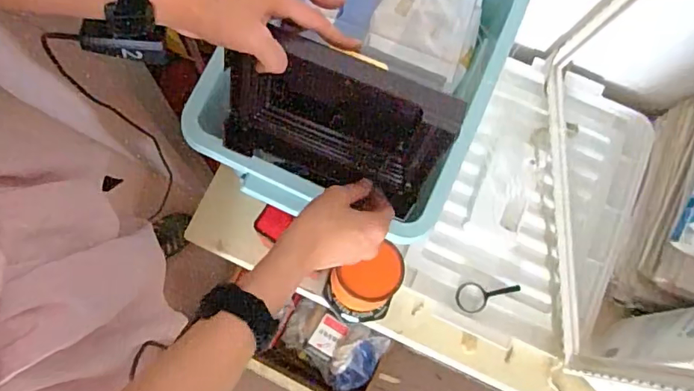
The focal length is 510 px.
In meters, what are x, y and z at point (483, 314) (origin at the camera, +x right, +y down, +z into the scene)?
(0.194, 0.170, 0.738)

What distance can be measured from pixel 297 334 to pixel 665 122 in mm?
824

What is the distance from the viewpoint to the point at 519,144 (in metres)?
0.783

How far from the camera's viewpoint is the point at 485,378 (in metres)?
0.739

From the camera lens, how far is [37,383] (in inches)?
14.09

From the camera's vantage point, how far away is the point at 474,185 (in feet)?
2.611

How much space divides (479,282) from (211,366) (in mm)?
506

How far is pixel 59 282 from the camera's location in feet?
1.282

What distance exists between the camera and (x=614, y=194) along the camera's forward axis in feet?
2.645

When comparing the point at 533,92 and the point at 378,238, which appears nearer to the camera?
the point at 378,238

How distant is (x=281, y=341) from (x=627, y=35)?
92.4 centimetres

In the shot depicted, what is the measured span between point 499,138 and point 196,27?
1.741ft

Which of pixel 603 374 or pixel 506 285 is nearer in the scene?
pixel 603 374

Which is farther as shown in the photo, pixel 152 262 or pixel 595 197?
pixel 595 197

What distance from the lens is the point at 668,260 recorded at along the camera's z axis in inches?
25.45

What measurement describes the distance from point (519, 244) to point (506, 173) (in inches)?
4.26

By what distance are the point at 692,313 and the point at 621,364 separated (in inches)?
4.25

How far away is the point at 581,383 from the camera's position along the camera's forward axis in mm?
733

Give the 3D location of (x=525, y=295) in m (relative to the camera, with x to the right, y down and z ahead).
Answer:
(0.259, 0.147, 0.758)

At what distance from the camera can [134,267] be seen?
1.790 ft

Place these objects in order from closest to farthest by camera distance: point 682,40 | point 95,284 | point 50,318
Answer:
1. point 50,318
2. point 95,284
3. point 682,40

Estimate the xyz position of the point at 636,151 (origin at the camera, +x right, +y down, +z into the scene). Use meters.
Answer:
(0.446, -0.068, 0.819)

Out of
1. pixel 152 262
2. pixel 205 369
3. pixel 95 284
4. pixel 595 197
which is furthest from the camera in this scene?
pixel 595 197
